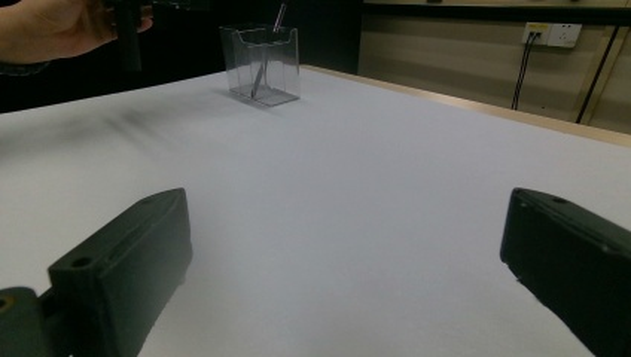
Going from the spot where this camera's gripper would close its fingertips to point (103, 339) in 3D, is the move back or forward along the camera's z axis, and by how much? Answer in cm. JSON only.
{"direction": "back", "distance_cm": 5.6}

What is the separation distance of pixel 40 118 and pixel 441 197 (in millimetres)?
569

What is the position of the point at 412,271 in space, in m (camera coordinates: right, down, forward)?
(0.062, 0.059, 0.205)

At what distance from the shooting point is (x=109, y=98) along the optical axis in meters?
0.556

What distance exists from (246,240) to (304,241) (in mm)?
43

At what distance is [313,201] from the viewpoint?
27.4 cm

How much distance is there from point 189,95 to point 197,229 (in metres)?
0.361

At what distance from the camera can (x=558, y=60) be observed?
1.231m

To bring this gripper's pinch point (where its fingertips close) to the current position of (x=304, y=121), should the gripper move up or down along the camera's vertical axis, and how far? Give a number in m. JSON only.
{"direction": "up", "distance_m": 0.081}

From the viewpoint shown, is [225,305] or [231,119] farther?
[231,119]

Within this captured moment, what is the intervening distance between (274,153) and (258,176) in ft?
0.151

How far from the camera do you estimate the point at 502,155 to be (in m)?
0.323

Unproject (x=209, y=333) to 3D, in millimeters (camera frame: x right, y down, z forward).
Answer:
(-58, 86, 177)

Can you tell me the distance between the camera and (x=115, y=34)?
414 millimetres

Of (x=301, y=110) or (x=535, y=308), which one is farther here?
(x=301, y=110)

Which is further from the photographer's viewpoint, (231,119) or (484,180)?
(231,119)

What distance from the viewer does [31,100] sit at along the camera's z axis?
64.7cm

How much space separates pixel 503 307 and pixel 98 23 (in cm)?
50.6

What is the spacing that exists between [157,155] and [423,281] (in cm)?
30.8

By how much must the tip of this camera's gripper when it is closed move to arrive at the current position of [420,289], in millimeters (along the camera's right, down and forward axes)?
(54, 60, 81)

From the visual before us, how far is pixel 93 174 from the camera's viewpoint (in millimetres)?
333

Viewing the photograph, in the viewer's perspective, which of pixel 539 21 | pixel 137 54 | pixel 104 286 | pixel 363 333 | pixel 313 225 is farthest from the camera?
pixel 539 21

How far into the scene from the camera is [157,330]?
0.180 m

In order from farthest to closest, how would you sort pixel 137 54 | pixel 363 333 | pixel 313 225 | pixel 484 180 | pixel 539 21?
pixel 539 21 → pixel 137 54 → pixel 484 180 → pixel 313 225 → pixel 363 333

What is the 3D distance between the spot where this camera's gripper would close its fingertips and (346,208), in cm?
15.2

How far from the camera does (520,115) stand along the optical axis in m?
0.469

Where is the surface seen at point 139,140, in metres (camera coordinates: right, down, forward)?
(-0.218, -0.047, 0.399)
